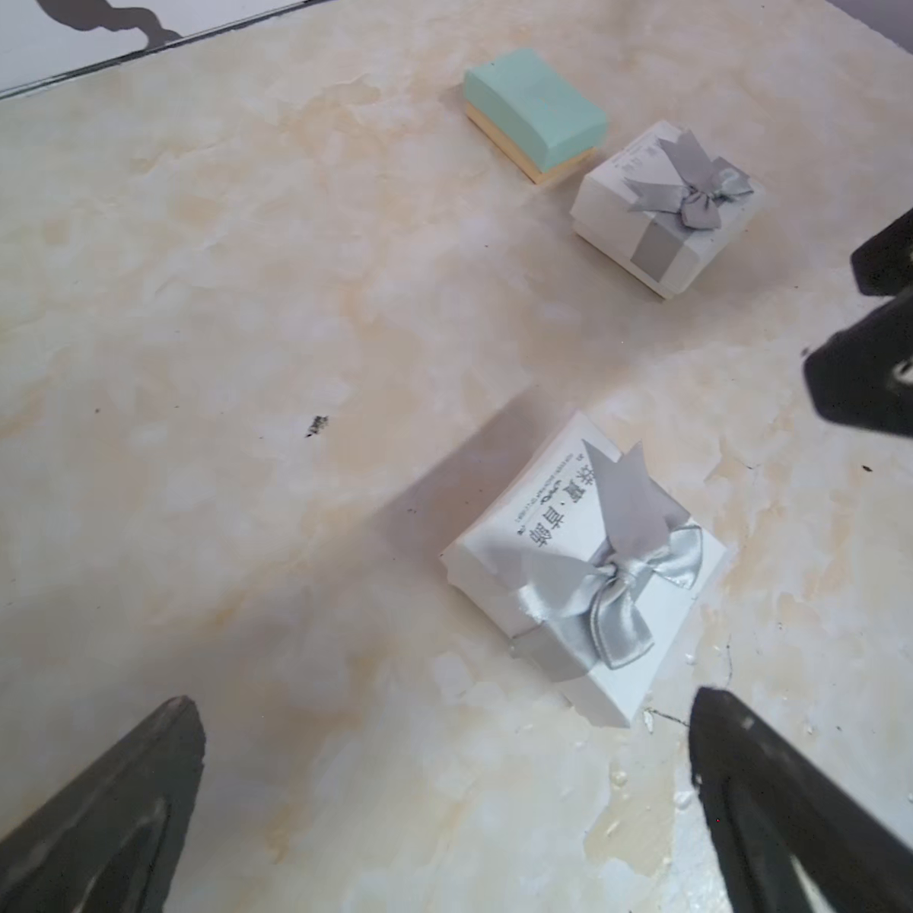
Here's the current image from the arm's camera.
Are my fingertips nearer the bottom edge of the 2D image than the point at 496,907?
No.
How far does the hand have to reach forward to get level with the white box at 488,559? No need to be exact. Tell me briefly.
Something like 7 centimeters.
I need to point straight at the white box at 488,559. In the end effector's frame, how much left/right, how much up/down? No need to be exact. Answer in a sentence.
You'd move 2 centimeters to the right and 2 centimeters down.
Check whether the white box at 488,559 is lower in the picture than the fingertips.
No.
